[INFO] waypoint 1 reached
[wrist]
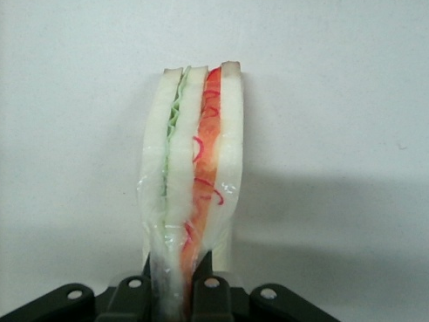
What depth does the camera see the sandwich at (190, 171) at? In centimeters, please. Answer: 14.3 cm
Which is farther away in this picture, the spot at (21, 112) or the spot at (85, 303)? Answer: the spot at (21, 112)
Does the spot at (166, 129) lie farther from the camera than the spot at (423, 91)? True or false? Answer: false
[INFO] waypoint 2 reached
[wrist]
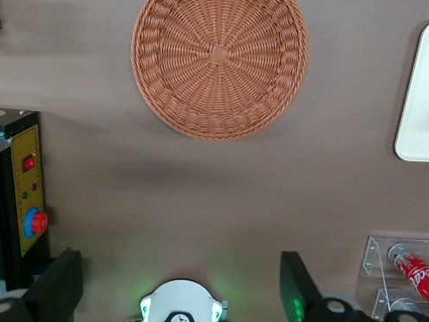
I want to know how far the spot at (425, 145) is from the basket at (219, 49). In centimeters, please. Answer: 44.7 cm
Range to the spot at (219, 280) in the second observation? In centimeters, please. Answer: 77.8 cm
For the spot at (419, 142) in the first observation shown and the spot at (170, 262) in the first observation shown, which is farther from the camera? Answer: the spot at (419, 142) in the first observation shown
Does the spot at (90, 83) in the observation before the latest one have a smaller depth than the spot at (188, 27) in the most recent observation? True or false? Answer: true
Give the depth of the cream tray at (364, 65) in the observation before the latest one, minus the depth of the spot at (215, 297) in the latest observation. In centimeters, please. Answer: -59.2 cm
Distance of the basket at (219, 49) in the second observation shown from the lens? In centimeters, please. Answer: 58.9 cm
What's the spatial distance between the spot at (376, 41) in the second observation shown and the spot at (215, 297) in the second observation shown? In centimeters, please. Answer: 63.7 cm
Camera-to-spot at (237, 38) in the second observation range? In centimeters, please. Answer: 58.3 cm
